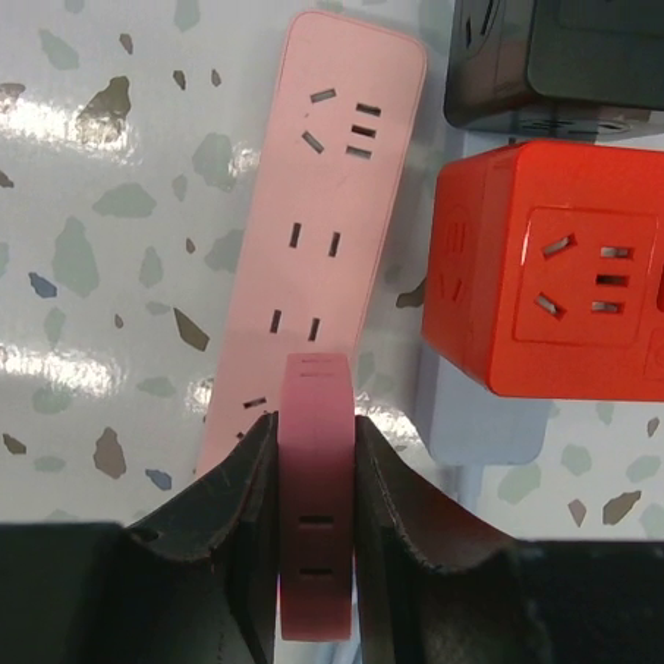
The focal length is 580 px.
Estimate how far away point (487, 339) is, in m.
0.14
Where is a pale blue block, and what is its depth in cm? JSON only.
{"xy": [480, 425], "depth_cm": 20.5}
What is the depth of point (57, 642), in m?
0.03
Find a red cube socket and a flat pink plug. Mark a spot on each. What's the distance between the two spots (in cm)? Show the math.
Red cube socket: at (582, 279), depth ≈ 13.2 cm
Flat pink plug: at (317, 440), depth ≈ 12.1 cm
Offset in the image plane ≈ 7.0 cm
Depth offset = 13.2 - 12.1 = 1.1 cm
Total distance = √(offset in the image plane² + depth offset²) = √(7.0² + 1.1²) = 7.1 cm
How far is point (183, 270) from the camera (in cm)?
20.8
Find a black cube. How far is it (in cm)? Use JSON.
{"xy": [633, 59], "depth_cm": 12.1}
